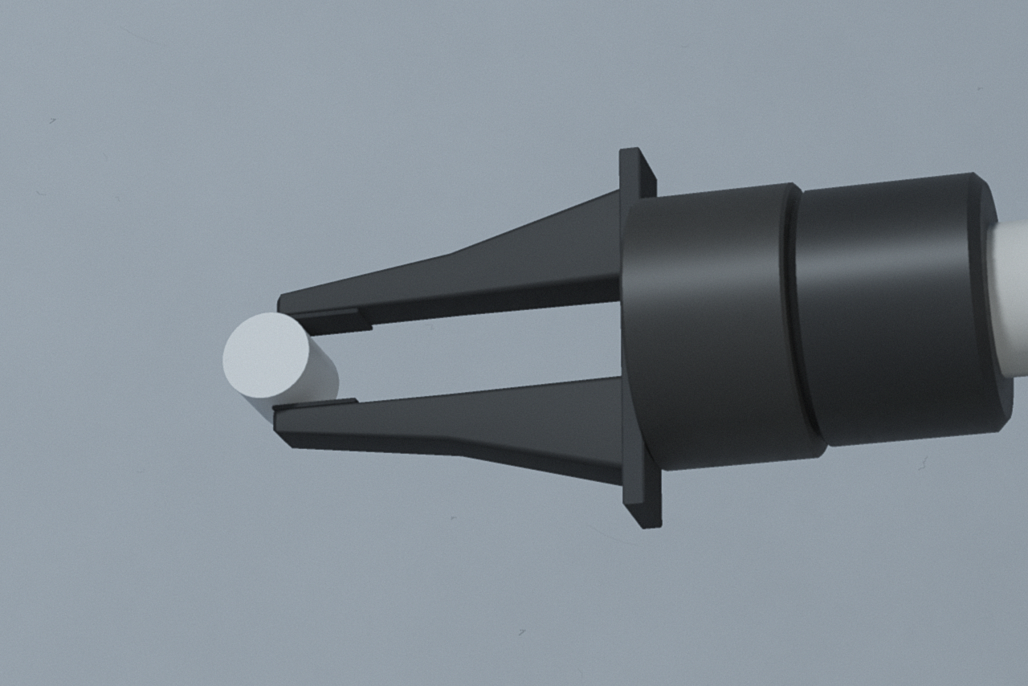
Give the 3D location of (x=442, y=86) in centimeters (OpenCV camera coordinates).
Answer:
(-2.7, -9.8, 121.6)

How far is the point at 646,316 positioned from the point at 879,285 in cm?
6.1

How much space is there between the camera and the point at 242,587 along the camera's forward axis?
1.134m

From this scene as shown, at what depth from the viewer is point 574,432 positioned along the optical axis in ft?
2.787

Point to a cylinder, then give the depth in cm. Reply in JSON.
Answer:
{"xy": [278, 364], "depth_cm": 87.6}

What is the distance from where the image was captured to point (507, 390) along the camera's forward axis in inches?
33.85

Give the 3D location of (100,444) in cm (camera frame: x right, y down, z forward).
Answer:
(-15.0, 3.7, 115.4)

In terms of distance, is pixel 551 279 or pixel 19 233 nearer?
pixel 551 279

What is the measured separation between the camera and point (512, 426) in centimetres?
85.6

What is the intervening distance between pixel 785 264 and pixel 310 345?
0.139 metres

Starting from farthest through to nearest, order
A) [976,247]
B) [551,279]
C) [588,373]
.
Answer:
[588,373] > [551,279] > [976,247]

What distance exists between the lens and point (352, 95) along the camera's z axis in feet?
3.981

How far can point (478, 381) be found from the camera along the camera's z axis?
46.01 inches

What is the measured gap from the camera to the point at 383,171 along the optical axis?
1201mm

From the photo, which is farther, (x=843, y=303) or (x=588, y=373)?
(x=588, y=373)

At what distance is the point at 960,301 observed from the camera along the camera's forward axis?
0.808 meters

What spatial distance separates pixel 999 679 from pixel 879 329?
0.348 metres

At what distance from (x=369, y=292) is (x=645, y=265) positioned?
3.59 inches
